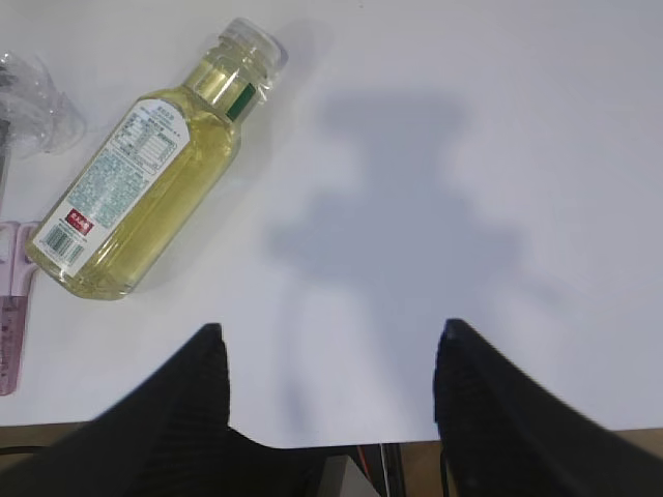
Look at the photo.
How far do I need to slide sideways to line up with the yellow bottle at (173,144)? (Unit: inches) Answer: Left 3.6 inches.
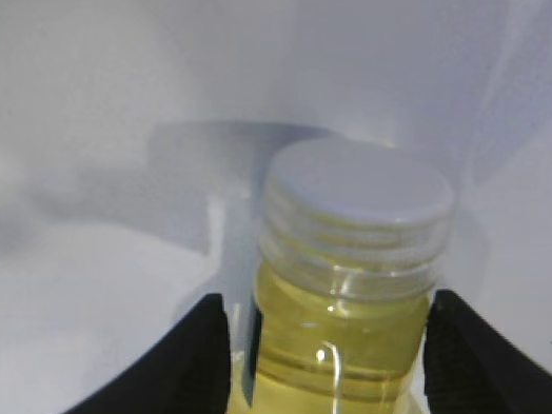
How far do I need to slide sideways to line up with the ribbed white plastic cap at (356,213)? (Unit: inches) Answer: Right 0.4 inches.
